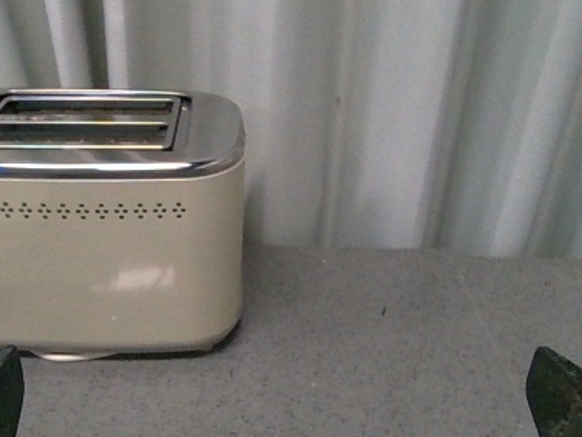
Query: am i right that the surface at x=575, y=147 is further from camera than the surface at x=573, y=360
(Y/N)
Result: Y
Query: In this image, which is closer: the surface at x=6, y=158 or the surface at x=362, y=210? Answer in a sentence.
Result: The closer one is the surface at x=6, y=158.
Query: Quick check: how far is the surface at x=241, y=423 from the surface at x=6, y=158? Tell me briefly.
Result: Just about 253 millimeters.
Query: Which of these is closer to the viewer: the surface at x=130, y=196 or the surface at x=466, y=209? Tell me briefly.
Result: Going with the surface at x=130, y=196.
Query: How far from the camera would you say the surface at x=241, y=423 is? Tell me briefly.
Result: Roughly 448 millimeters.
